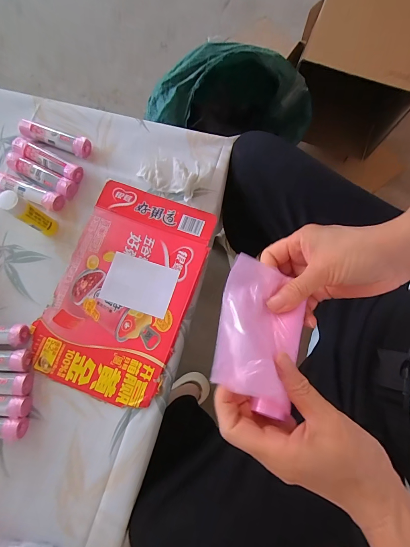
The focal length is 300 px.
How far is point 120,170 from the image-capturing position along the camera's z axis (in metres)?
0.503

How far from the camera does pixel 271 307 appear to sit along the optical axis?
0.260 meters

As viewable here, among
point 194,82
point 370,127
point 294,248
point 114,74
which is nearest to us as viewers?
point 294,248

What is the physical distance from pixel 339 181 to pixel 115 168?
0.361 metres

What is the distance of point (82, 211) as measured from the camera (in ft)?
1.595

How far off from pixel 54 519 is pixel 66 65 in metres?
1.221

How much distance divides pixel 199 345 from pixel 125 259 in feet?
1.574

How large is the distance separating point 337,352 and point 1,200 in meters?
0.485

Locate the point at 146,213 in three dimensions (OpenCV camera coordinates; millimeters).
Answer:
(-96, -98, 485)

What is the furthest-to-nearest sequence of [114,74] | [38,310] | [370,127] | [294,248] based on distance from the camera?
[114,74] → [370,127] → [38,310] → [294,248]

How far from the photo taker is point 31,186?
1.568 feet

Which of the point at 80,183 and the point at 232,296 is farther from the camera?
the point at 80,183

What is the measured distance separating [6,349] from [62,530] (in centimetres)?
25.1

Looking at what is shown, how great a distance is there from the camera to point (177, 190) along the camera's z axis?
48.4 cm

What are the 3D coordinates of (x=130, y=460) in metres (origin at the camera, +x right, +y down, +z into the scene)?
(-0.103, 0.258, 0.411)

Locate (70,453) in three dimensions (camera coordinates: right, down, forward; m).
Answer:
(-0.186, 0.249, 0.414)

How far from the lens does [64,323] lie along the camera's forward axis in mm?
449

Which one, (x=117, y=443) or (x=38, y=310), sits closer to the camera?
(x=117, y=443)

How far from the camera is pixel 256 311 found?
0.813 ft

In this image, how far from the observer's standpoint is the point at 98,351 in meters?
0.442

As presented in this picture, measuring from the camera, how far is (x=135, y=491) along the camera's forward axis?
1.331ft

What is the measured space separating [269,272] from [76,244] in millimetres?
341
